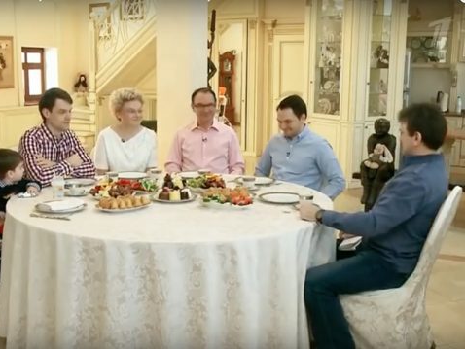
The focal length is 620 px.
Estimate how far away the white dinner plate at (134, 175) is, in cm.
348.4
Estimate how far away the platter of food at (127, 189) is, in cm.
308.6
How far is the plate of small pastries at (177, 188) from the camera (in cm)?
293.9
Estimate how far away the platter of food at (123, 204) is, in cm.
272.9
